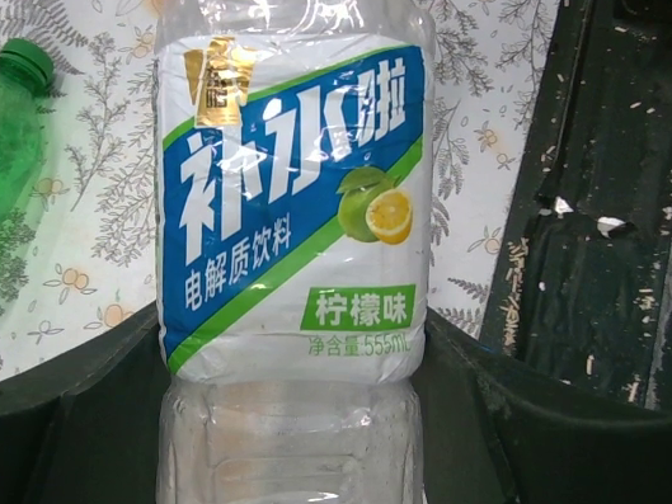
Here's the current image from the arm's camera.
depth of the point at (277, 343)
9.8cm.
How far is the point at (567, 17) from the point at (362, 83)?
27.4cm.
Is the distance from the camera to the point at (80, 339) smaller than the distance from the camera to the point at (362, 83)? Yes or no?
No.
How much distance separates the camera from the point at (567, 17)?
31.1cm.
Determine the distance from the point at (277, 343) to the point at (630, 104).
29.1cm.
